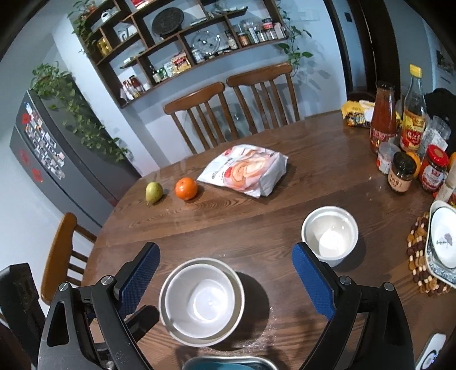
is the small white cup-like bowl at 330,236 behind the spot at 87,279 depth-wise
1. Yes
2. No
2
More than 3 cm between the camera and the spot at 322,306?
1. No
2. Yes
2
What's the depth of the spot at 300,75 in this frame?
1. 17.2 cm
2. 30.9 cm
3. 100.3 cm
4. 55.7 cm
3
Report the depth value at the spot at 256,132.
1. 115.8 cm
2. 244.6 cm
1
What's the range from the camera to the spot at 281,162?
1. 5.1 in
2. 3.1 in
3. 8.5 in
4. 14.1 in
4
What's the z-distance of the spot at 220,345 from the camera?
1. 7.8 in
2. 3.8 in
1
